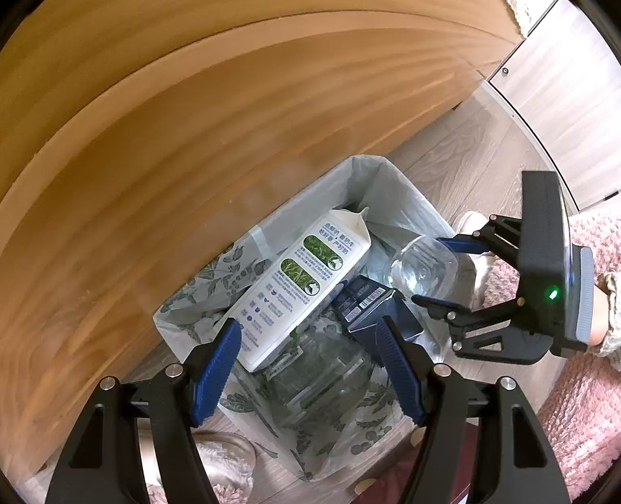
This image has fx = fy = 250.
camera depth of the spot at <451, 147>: 53.4cm
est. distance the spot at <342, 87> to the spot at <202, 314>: 21.9cm
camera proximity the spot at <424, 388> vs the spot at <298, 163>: The spot at <424, 388>
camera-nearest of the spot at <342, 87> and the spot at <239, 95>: The spot at <239, 95>
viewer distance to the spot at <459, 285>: 22.1cm
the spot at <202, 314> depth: 21.5cm
